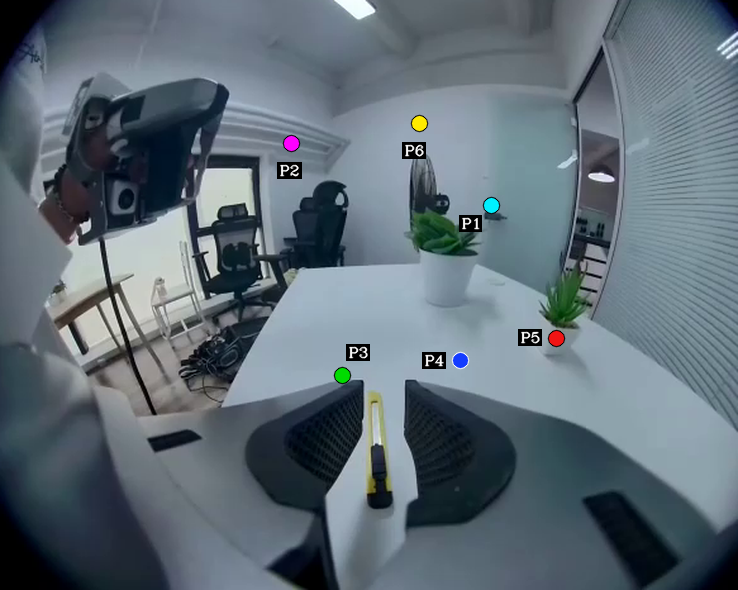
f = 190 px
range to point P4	9 inches
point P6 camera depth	68 inches
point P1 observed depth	64 inches
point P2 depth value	84 inches
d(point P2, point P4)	123 inches
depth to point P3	8 inches
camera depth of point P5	7 inches
